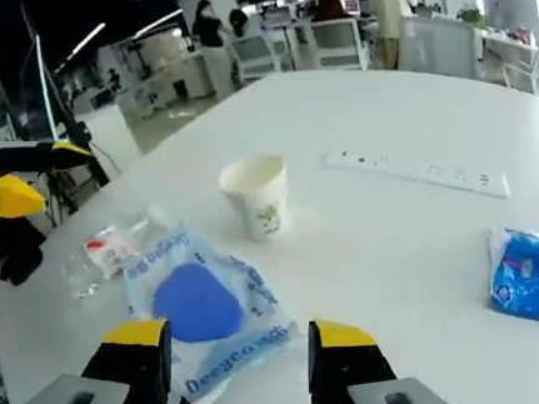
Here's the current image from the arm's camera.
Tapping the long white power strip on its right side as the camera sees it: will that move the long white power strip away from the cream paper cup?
no
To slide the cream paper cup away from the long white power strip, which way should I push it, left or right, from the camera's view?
left
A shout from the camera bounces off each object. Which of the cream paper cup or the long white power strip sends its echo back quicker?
the cream paper cup
